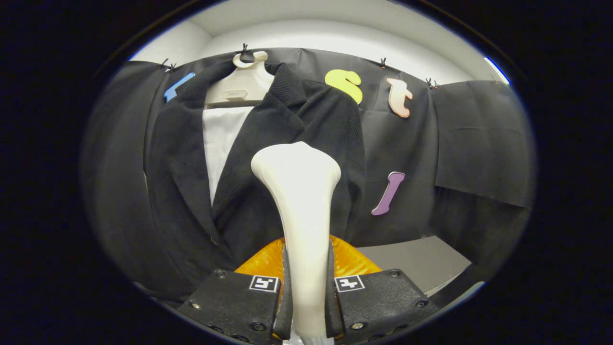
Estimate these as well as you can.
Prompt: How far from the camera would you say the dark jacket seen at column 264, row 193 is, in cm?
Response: I'd estimate 19.6 centimeters.

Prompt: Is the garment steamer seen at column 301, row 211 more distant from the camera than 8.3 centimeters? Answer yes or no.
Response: Yes.

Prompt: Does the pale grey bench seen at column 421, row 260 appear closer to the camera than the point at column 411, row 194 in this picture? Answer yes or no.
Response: Yes.

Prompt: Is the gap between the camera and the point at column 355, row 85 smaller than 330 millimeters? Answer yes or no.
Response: No.

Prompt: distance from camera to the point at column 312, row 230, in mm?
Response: The point at column 312, row 230 sits about 113 millimeters away.

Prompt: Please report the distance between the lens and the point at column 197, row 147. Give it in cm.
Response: It's 17.6 centimeters away.

